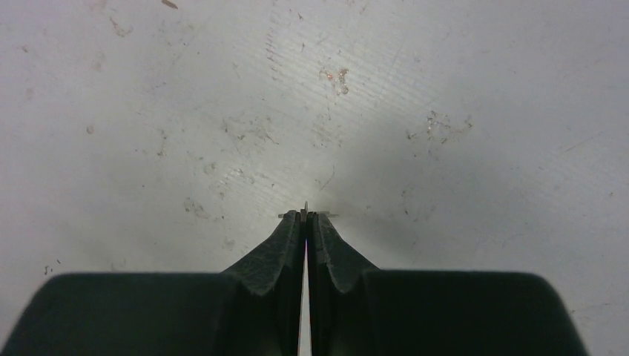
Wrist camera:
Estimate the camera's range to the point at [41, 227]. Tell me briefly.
Around 26.2cm.
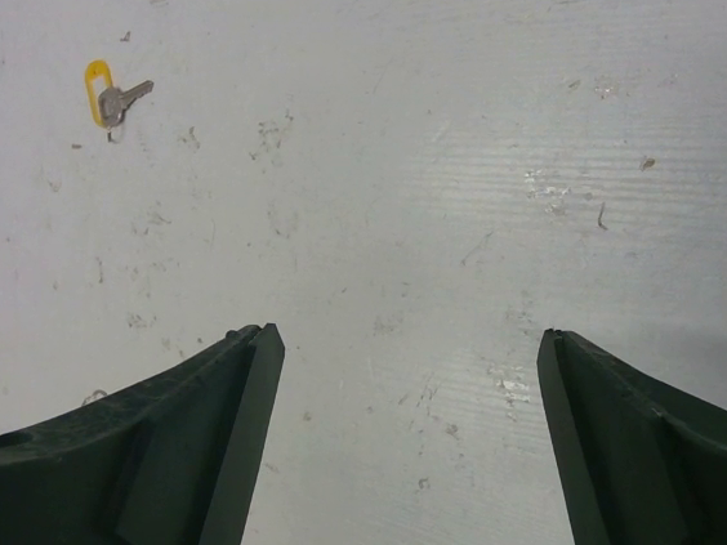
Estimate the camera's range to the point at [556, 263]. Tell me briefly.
Around 23.8cm.
